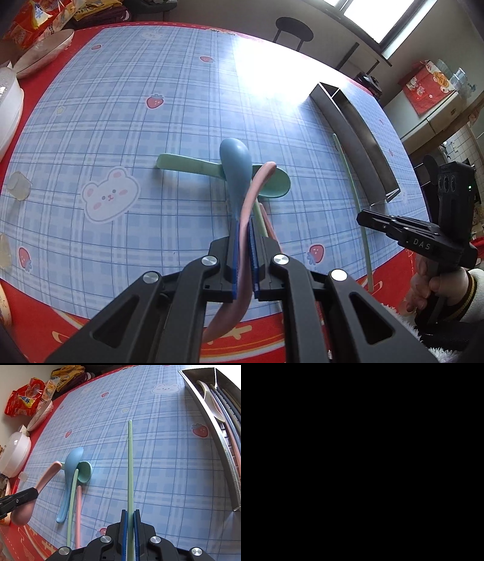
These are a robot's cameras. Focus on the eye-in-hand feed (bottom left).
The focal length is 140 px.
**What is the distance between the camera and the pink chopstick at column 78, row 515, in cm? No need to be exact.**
20 cm.

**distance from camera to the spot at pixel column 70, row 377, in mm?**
715 mm.

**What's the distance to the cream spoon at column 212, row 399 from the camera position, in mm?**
179 mm.

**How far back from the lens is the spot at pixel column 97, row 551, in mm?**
65 mm.

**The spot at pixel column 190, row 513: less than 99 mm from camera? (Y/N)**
N.

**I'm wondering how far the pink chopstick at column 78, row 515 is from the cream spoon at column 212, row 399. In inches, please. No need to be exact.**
12 in.

